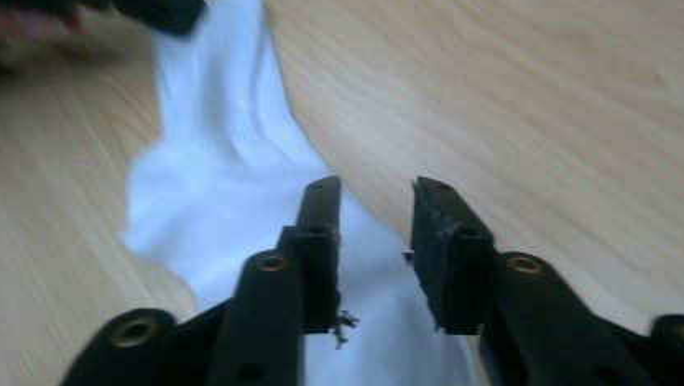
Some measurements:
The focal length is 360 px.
<question>Depth to the spot at pixel (191,89), please. Report lengths in inches.</question>
<answer>8.1 inches</answer>
<question>Are the camera and the spot at pixel (522,148) separated by more than 4 inches? Return a boolean.</question>
<answer>true</answer>
<question>I'd like the distance from the camera to the spot at pixel (587,271). Report lengths in inches.</question>
<answer>6.2 inches</answer>
<question>How do the spot at pixel (28,64) and the spot at pixel (600,150) compare, which is closer to the camera?</question>
<answer>the spot at pixel (600,150)</answer>
<question>camera to the spot at pixel (464,35) distance pls
Report lengths in inches.</question>
<answer>8.2 inches</answer>
<question>What's the distance from my viewpoint to the spot at pixel (660,22)? Report lengths in inches.</question>
<answer>7.9 inches</answer>
<question>Length of the straight line joining the spot at pixel (28,64) and the spot at pixel (464,35)? Report lengths in inches.</question>
<answer>10.6 inches</answer>
